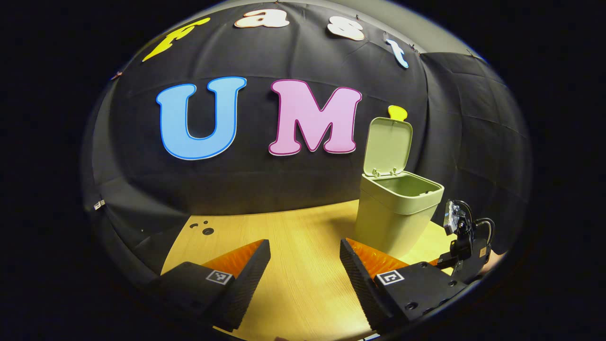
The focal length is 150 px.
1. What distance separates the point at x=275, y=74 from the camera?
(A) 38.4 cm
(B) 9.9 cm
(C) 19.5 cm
A
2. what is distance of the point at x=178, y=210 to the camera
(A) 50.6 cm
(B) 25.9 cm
A
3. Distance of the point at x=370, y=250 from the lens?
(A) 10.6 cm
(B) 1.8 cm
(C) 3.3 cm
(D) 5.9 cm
A
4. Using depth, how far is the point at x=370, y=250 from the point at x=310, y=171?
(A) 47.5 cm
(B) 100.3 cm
A
